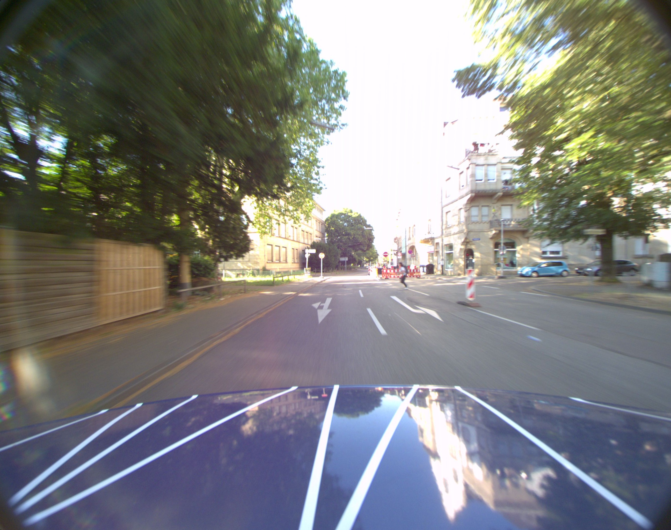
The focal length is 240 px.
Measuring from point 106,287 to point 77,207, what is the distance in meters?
1.85

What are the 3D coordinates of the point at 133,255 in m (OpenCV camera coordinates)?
(-4.89, -0.29, 5.67)

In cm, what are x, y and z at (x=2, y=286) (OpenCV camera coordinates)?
(-493, 28, 347)

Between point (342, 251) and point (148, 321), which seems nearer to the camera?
point (148, 321)

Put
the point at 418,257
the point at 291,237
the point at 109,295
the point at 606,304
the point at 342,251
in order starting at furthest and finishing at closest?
1. the point at 342,251
2. the point at 291,237
3. the point at 418,257
4. the point at 606,304
5. the point at 109,295

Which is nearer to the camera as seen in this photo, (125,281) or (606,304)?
(125,281)

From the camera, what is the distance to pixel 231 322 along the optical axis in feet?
22.2

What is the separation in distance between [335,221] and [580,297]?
165ft

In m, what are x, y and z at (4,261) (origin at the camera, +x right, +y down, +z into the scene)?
(-4.90, -0.09, 3.47)

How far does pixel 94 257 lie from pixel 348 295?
34.9 feet

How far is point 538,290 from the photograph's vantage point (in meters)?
13.8

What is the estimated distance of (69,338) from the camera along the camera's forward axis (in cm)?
431

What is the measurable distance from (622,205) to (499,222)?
9.66 m

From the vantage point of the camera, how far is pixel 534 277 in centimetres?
2096

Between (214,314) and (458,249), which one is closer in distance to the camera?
(214,314)

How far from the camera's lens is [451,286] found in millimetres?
17308

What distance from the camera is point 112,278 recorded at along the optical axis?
5.17 m

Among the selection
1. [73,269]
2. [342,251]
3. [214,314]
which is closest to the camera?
[73,269]

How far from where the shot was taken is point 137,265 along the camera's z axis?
5.79 metres

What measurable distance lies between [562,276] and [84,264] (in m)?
29.6

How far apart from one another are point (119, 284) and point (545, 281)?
25.7 meters

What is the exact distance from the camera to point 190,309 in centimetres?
801

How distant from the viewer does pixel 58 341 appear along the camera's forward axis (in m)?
4.16
